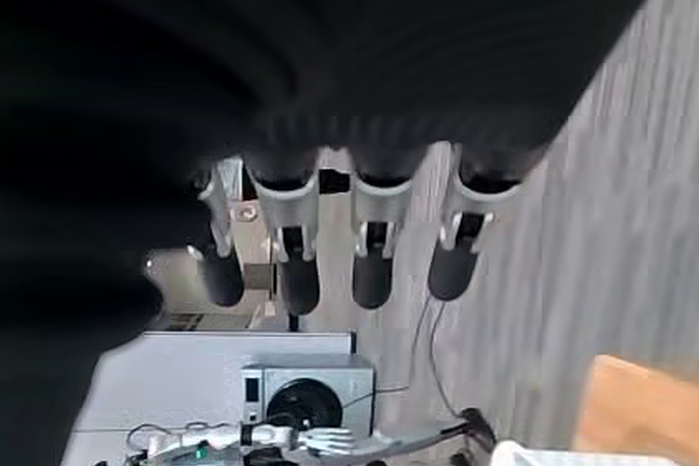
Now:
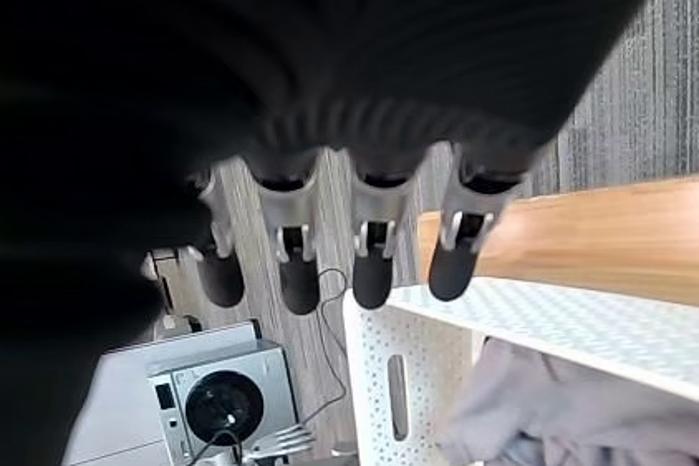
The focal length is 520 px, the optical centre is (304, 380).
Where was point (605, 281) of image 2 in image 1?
out of view
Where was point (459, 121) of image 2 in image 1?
on the gripper
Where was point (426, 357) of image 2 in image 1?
out of view
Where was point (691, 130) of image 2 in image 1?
out of view
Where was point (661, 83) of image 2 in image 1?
out of view
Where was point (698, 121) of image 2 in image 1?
out of view
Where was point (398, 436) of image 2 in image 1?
out of view
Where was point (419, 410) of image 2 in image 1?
out of view
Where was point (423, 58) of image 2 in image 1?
on the gripper
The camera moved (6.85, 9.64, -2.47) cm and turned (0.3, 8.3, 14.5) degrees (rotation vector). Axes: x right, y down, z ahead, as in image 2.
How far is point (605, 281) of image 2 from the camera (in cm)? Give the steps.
Same point in image 1: out of view, so can't triangulate
Estimated depth ≈ 37.0 cm
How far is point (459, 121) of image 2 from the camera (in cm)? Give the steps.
Same point in image 1: it moves with the camera, so can't triangulate
Estimated depth ≈ 7.5 cm
